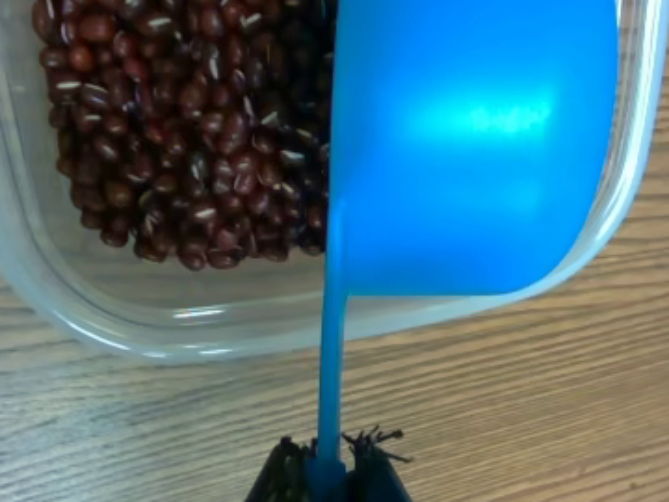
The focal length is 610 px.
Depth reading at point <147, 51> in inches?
5.5 inches
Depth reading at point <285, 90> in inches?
5.8 inches
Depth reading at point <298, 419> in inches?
9.4 inches
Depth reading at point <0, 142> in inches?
4.3 inches
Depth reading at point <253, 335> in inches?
5.5 inches
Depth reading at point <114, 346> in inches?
5.0 inches
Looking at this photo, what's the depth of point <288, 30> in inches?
5.7 inches
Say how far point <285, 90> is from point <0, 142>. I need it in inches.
2.6 inches
